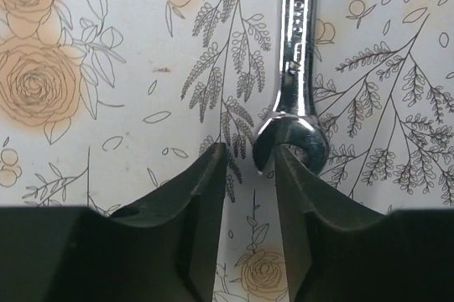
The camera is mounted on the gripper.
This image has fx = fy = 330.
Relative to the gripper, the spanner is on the right.
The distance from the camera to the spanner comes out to 14.6 cm.
